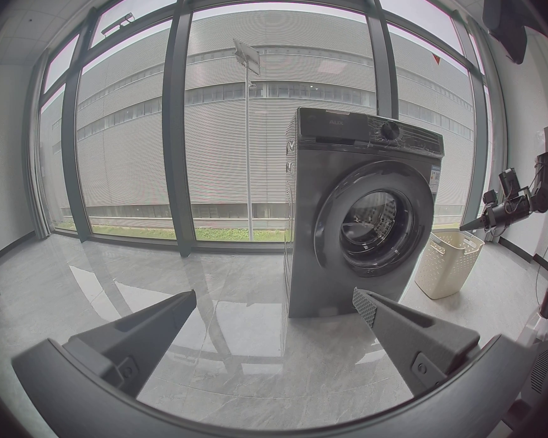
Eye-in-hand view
Please report how much more distance separates the camera from the surface at (314, 103) than from the surface at (368, 335). I need it in cm. Answer in a sentence.
=> The additional distance from the camera to the surface at (314, 103), beyond the surface at (368, 335), is 34.8 cm.
From where this photo was taken, how far away is the surface at (180, 103) in cm? Answer in a sentence.
=> The estimated depth of the surface at (180, 103) from the camera is 86.1 cm.
Distance of the surface at (168, 161) from camera < 50 cm?
=> no
How far from the camera would you say the surface at (307, 277) is in cm? Answer in a sentence.
=> From the lens, the surface at (307, 277) is about 58.9 cm away.
Next, the distance between the surface at (368, 335) and the surface at (181, 221). I need it in cm. Answer in a sentence.
=> The 3D distance between the surface at (368, 335) and the surface at (181, 221) comes to 127.3 cm.
Less than 200 cm between the lens and the surface at (181, 221)?
=> yes
the depth at the surface at (193, 261) in cm? Answer in a sentence.
=> The distance between the lens and the surface at (193, 261) is 110.4 cm.
how far the surface at (193, 261) from the surface at (168, 161)
I need it in cm. Answer in a sentence.
=> In the real scene, the surface at (193, 261) and the surface at (168, 161) are separated by 71.2 cm, point to point.
